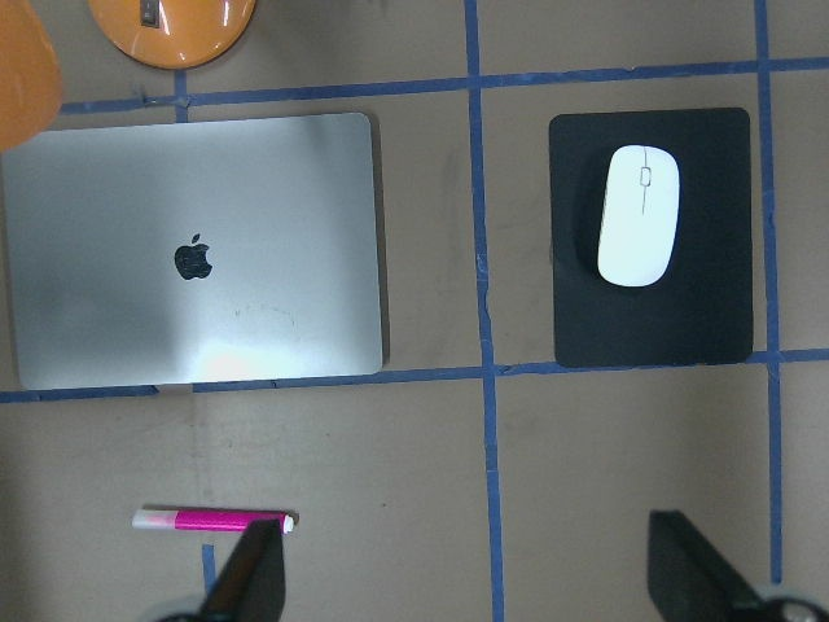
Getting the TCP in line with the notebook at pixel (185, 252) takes 20.4 cm left and 7.5 cm up.
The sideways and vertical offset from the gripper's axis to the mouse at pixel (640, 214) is 16.2 cm right and 10.5 cm up.
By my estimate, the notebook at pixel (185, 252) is 49.3 cm from the camera.
